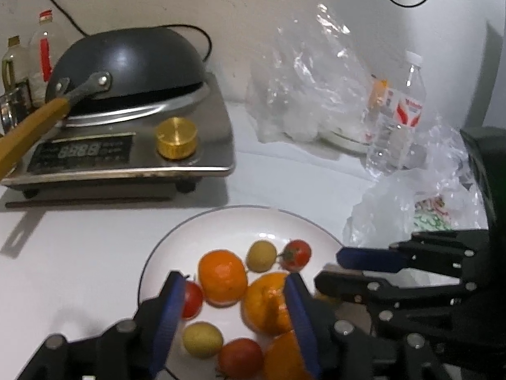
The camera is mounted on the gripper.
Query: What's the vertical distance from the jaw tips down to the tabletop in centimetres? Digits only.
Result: 7.2
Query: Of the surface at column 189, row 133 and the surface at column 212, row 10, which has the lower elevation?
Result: surface at column 189, row 133
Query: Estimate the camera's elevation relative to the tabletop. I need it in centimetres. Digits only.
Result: 18.5
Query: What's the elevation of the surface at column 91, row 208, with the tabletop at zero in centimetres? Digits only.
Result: 0.0
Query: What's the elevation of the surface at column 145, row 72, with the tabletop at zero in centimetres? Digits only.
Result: 12.5
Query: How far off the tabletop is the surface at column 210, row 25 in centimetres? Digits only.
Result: 19.8
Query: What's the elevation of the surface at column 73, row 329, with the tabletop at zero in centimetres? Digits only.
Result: 0.0
